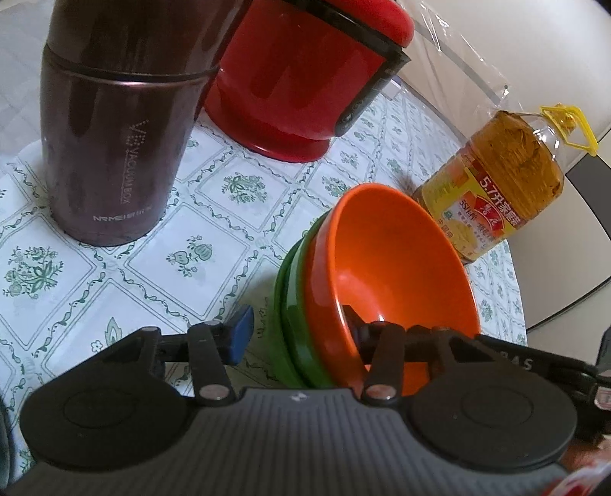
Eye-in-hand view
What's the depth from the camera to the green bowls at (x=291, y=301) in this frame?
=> Around 124 millimetres
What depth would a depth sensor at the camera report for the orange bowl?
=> Around 210 millimetres
